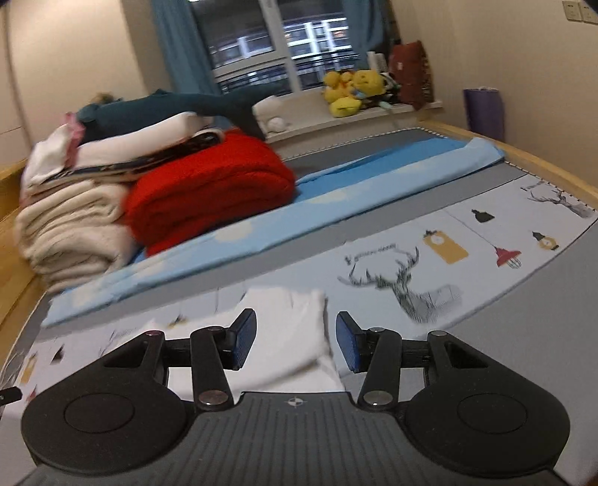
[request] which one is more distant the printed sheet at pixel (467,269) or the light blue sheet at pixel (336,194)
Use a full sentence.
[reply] Of the two, the printed sheet at pixel (467,269) and the light blue sheet at pixel (336,194), the farther is the light blue sheet.
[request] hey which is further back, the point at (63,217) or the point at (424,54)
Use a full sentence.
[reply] Of the point at (63,217) and the point at (424,54), the more remote from the camera is the point at (424,54).
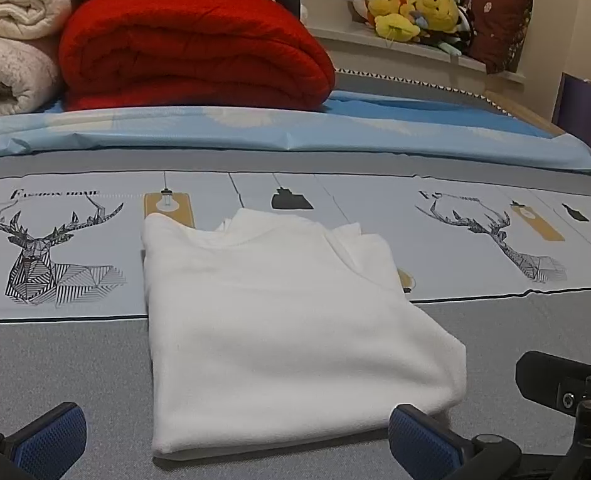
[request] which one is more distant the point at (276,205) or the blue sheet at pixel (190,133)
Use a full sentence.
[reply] Of the two, the point at (276,205) and the blue sheet at pixel (190,133), the farther is the blue sheet at pixel (190,133).
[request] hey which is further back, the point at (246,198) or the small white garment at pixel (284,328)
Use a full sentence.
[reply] Of the point at (246,198) and the small white garment at pixel (284,328), the more remote from the camera is the point at (246,198).
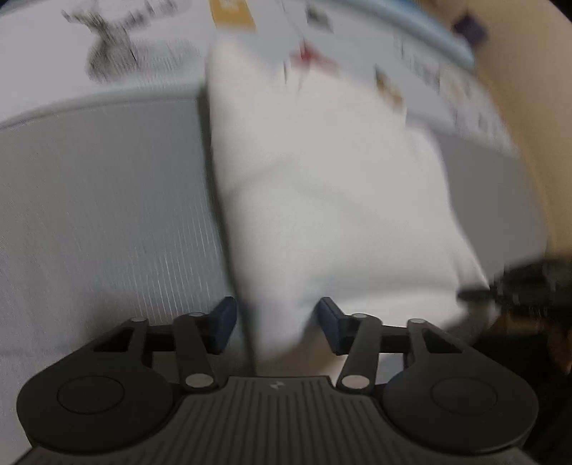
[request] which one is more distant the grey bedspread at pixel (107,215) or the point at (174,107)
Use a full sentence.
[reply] Of the two, the grey bedspread at pixel (107,215) and the point at (174,107), the farther is the point at (174,107).
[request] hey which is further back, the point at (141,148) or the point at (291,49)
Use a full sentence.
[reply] Of the point at (141,148) and the point at (291,49), the more remote from the camera is the point at (291,49).
